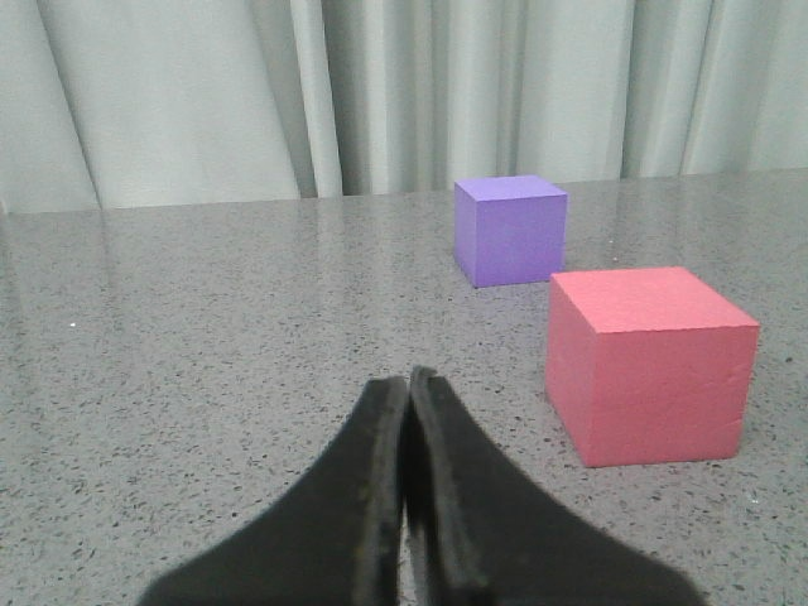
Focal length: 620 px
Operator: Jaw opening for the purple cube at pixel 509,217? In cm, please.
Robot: about 7.7cm
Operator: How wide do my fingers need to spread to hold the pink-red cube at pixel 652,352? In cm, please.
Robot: about 8.5cm
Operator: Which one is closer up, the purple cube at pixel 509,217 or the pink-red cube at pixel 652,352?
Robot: the pink-red cube
